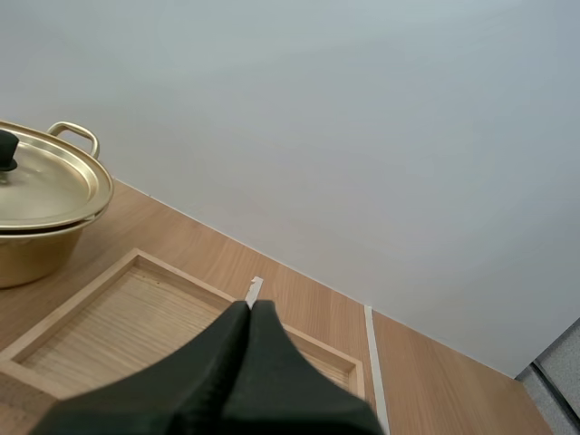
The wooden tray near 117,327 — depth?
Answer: 28.2 cm.
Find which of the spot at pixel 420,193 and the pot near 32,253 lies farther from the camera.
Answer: The spot at pixel 420,193.
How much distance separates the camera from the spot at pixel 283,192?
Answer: 46.9 cm.
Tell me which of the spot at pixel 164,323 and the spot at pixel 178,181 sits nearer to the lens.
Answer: The spot at pixel 164,323.
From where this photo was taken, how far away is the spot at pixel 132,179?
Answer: 48.9 cm.
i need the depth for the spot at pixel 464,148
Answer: 42.0 cm.
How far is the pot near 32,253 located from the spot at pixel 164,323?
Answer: 11.6 cm.
